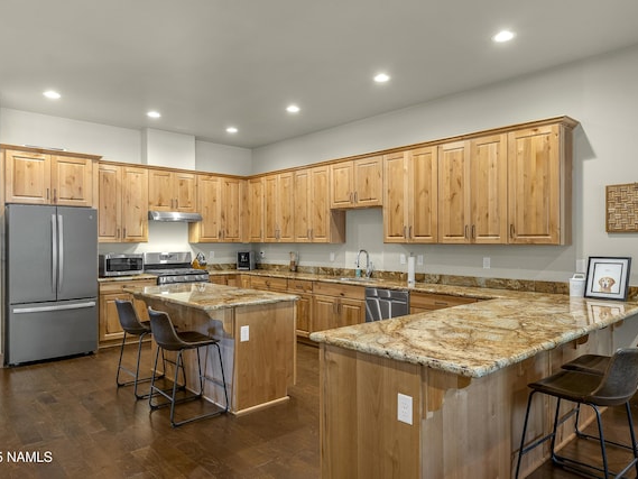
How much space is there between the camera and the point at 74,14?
319cm

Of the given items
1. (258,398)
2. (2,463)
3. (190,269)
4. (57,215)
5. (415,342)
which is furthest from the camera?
(190,269)

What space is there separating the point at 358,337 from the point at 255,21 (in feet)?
8.31

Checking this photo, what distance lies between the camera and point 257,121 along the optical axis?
6097mm

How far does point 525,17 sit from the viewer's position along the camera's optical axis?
125 inches

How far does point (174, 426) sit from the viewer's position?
3225mm

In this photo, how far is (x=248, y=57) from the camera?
3950 mm

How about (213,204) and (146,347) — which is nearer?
(146,347)

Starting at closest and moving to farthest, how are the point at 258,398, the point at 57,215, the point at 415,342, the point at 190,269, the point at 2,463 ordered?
the point at 415,342 → the point at 2,463 → the point at 258,398 → the point at 57,215 → the point at 190,269

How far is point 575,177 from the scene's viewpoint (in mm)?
3979

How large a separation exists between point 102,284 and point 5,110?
97.3 inches

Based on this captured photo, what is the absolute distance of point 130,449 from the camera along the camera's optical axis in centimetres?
289

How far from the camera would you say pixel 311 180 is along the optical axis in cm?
622

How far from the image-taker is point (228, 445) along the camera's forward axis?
2944 millimetres

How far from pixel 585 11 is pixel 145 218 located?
5.58 m

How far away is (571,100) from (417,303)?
7.89ft

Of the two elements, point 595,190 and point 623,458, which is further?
point 595,190

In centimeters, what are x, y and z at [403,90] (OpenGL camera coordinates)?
(92, 164, -477)

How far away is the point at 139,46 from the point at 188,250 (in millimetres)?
3825

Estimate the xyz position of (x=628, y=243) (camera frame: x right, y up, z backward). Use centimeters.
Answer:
(263, -4, -368)

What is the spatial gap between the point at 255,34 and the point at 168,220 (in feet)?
11.9

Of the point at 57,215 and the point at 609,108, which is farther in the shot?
the point at 57,215

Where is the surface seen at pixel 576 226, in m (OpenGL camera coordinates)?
(2.36, 0.12, -3.97)
